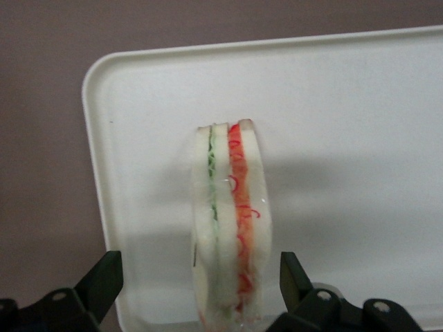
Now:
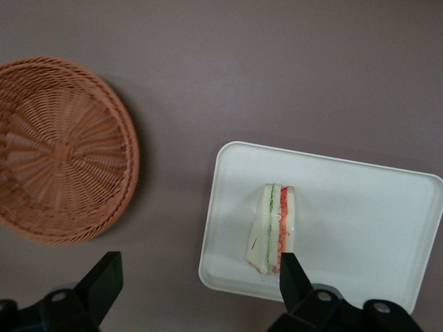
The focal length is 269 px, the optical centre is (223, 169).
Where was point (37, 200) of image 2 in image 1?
out of view
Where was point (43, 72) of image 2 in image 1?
out of view
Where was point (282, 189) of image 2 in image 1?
[230, 129]
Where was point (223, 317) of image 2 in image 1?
out of view
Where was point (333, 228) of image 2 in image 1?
[347, 181]
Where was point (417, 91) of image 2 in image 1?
out of view
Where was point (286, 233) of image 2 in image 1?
[253, 214]
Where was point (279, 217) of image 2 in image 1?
[231, 184]
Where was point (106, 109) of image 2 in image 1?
out of view
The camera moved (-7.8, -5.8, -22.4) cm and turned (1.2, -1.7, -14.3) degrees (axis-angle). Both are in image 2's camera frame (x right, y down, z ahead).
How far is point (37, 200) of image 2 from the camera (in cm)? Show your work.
Match in image 1: out of view, so can't triangulate
Depth by eye ≈ 47.4 cm
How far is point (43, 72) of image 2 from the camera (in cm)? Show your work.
Match in image 1: out of view, so can't triangulate
Depth by eye ≈ 41.2 cm
